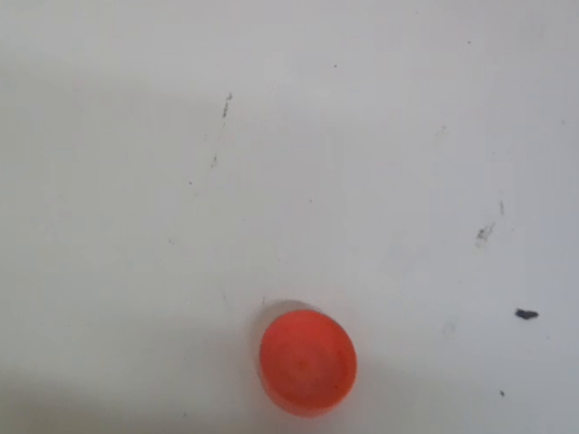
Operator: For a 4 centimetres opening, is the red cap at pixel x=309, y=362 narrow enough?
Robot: Yep
